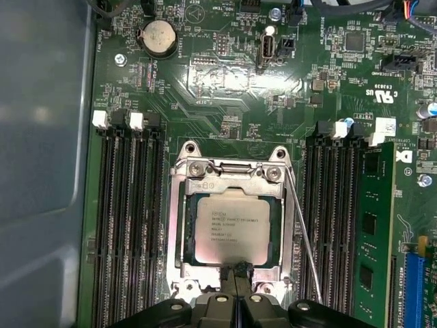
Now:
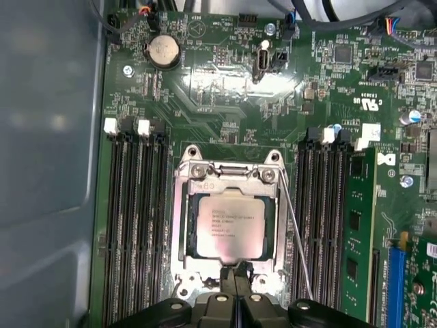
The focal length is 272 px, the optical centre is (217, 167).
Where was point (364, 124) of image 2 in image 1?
[378, 118]
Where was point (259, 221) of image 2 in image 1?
[264, 224]
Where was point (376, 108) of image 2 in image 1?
[391, 101]
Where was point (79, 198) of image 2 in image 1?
[66, 198]
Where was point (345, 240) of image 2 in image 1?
[358, 245]
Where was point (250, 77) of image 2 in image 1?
[254, 66]
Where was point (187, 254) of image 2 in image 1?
[184, 260]
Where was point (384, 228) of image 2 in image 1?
[400, 232]
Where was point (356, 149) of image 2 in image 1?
[370, 145]
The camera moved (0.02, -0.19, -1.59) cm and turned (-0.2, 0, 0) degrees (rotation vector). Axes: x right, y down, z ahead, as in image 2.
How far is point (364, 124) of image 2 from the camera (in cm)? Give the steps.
Same point in image 1: (378, 118)
Lens distortion: small
Corrected for the turn = (378, 118) rotated by (0.2, 0, 0) degrees = (378, 117)
Disparity in x = 378 - 364 = 14 px
Pixels from centre = 378 - 217 = 161 px
Depth = (focal length × move right - pixels from centre × move ahead) / disparity = (272 × 0.02 - 161 × (-1.59)) / 14 = (5.44 - (-255.99)) / 14 = 261.43 / 14 = 18.7 cm
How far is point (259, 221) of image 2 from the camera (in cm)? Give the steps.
Same point in image 1: (264, 224)
Lens distortion: small
Corrected for the turn = (264, 224) rotated by (0.2, 0, 0) degrees = (264, 223)
Disparity in x = 264 - 259 = 5 px, too small to triangulate
Depth by eye ≈ 17.6 cm
